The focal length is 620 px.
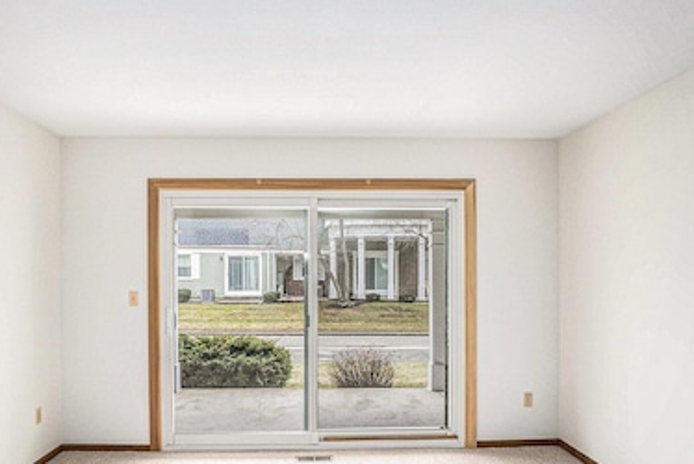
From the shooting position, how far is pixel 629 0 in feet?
7.91

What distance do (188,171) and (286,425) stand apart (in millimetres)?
2291

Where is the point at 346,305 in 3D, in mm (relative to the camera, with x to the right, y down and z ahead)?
(-11, 599, 4976)

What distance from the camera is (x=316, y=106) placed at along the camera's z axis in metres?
3.78

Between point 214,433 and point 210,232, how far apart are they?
1.55 m

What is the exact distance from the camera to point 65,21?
8.23ft

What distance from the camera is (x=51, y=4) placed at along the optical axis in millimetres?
2354

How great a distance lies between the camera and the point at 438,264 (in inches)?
198

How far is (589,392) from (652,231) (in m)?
1.32

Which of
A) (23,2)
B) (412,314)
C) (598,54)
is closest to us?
(23,2)

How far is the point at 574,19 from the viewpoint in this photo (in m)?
2.57

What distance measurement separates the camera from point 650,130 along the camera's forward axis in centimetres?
363

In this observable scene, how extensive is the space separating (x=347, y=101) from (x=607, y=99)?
5.03 ft

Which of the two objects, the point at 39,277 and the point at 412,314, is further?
the point at 412,314

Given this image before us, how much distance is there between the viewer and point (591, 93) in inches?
143

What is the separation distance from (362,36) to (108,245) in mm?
2802

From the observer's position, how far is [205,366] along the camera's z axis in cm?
576

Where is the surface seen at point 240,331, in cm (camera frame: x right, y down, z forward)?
(-95, 89, 542)

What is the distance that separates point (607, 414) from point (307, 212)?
2.53m

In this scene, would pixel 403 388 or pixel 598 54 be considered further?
pixel 403 388

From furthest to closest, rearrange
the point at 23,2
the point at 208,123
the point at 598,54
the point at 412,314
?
the point at 412,314
the point at 208,123
the point at 598,54
the point at 23,2

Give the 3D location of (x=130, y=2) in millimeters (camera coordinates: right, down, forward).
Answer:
(-804, -844, 2341)

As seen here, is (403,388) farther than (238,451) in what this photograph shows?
Yes
